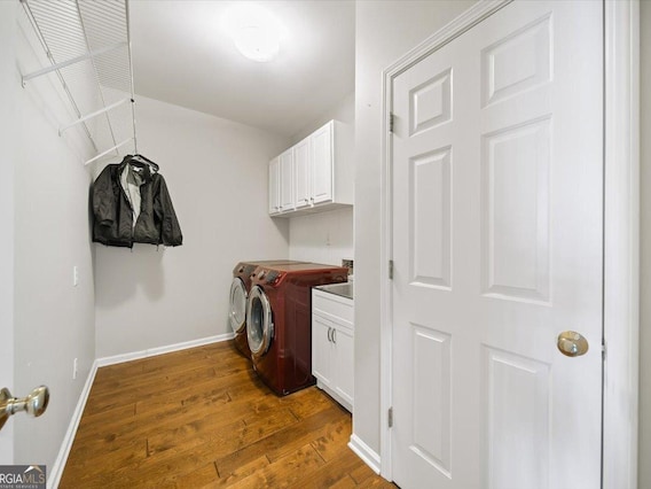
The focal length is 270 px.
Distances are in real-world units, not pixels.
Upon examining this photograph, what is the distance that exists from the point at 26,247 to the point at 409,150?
1.59 metres

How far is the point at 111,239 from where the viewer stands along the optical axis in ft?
8.11

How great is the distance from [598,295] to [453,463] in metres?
0.85

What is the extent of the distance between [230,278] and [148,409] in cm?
160

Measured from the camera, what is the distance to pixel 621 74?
2.08 feet

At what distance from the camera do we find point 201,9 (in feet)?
5.78

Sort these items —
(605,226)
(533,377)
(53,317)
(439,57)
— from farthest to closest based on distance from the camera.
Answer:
(53,317), (439,57), (533,377), (605,226)

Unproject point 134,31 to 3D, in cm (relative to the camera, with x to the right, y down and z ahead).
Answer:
(-131, -148, 197)

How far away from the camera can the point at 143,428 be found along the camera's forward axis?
180 cm

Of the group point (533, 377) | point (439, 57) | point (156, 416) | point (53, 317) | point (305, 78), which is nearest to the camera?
point (533, 377)

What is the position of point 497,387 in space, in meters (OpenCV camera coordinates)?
(0.62, 0.50, 0.91)

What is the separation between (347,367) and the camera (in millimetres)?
1817

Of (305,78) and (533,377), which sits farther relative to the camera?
(305,78)

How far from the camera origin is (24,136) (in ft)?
3.58

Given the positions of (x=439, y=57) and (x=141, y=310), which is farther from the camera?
(x=141, y=310)

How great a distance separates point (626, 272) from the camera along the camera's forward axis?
63 cm

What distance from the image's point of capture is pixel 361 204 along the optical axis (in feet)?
4.92

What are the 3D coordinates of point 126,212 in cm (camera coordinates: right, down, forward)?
(-176, -28, 253)

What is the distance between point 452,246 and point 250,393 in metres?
1.95

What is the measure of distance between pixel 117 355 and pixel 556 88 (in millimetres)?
3714

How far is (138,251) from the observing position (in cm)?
290

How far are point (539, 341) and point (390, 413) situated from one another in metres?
0.82

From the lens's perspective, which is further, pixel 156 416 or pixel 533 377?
pixel 156 416
